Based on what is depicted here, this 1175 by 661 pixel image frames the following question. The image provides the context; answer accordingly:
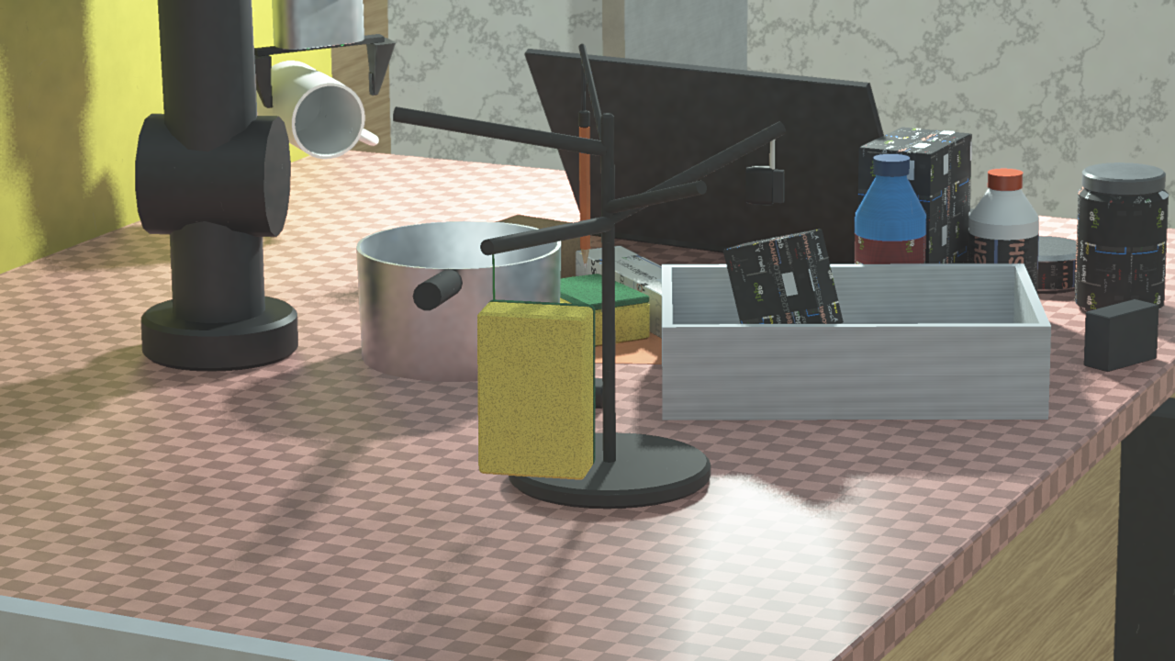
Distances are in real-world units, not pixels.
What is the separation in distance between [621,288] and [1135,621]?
1.885 m

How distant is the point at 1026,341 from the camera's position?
2.597 metres

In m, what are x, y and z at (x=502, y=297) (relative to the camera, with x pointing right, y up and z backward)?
(-0.069, 0.026, -2.719)

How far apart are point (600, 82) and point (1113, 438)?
2.183ft

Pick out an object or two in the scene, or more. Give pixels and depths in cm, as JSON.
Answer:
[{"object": "laptop", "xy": [705, 123], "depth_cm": 303.6}, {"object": "jar", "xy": [1121, 235], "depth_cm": 288.3}]

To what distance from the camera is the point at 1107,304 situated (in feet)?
9.520

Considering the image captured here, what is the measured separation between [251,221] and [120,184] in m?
0.540

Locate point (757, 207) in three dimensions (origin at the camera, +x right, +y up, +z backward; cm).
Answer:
(15.6, 11.3, -308.3)

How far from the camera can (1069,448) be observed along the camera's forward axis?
8.335 ft

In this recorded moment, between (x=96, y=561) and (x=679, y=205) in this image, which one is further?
(x=679, y=205)

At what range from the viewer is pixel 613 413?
245.9 centimetres

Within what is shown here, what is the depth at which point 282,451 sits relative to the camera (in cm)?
254.9

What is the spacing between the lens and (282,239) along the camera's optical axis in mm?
3216

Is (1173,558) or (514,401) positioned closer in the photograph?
(514,401)

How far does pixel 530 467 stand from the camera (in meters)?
2.286

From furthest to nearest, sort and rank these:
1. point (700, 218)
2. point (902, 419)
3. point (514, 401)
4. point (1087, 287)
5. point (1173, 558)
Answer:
point (1173, 558) > point (700, 218) > point (1087, 287) > point (902, 419) > point (514, 401)

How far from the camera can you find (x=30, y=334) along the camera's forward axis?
9.459 ft

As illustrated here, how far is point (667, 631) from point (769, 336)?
1.592 ft
